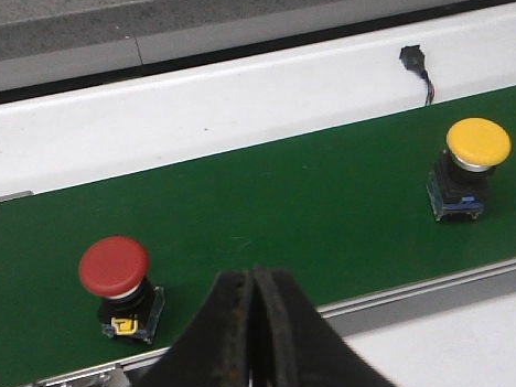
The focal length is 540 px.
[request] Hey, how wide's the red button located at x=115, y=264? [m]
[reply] Roughly 0.04 metres.
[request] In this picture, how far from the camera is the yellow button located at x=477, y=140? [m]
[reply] Roughly 0.35 metres.
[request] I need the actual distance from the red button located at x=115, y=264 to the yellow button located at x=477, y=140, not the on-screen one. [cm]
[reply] Roughly 24 centimetres.
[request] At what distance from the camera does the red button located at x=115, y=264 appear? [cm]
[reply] Roughly 31 centimetres.
